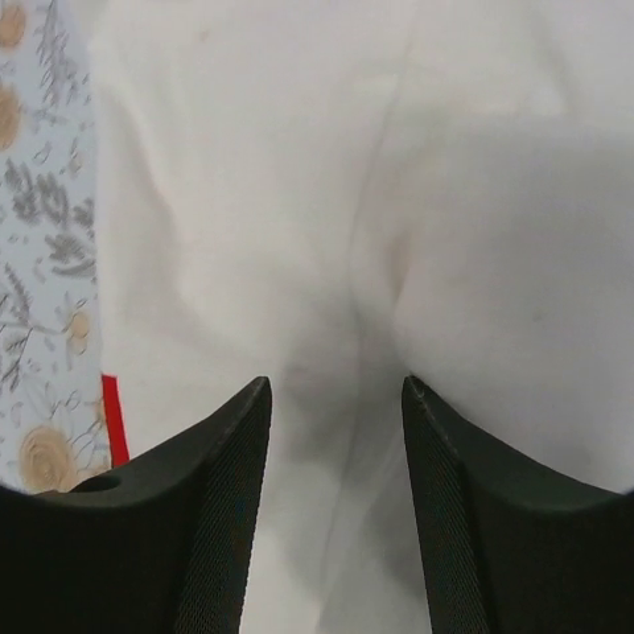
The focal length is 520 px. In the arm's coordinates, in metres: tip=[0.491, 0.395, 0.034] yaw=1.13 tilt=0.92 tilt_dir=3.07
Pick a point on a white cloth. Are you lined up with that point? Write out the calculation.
White cloth: pixel (497, 198)
Where the gripper would land if it went straight down: (356, 383)
Error right in the picture ≈ 0.043 m
Error up in the picture ≈ 0.052 m
Picture right, in the arm's axes = (cos(yaw), sin(yaw)) = (cos(1.13), sin(1.13)) = (0.427, 0.904)
Picture up, in the arm's axes = (-sin(yaw), cos(yaw)) = (-0.904, 0.427)
Move = error right × picture right + error up × picture up = 0.043 × (0.427, 0.904) + 0.052 × (-0.904, 0.427) = (-0.029, 0.061) m
Goal = tip + move = (0.491, 0.395) + (-0.029, 0.061) = (0.462, 0.456) m
Distance to move = √((-0.029)² + 0.061²) = 0.068 m
Lined up (within 0.02 m)? 0.068 ≥ 0.02, so no
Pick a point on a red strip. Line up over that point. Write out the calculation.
Red strip: pixel (110, 382)
Where the gripper would land if it went straight down: (356, 383)
Error right in the picture ≈ -0.108 m
Error up in the picture ≈ -0.007 m
Picture right, in the arm's axes = (cos(yaw), sin(yaw)) = (cos(1.13), sin(1.13)) = (0.427, 0.904)
Picture up, in the arm's axes = (-sin(yaw), cos(yaw)) = (-0.904, 0.427)
Move = error right × picture right + error up × picture up = -0.108 × (0.427, 0.904) + (-0.007) × (-0.904, 0.427) = (-0.040, -0.101) m
Goal = tip + move = (0.491, 0.395) + (-0.040, -0.101) = (0.451, 0.294) m
Distance to move = √((-0.040)² + (-0.101)²) = 0.109 m
Lined up already (within 0.02 m)? 0.109 ≥ 0.02, so no
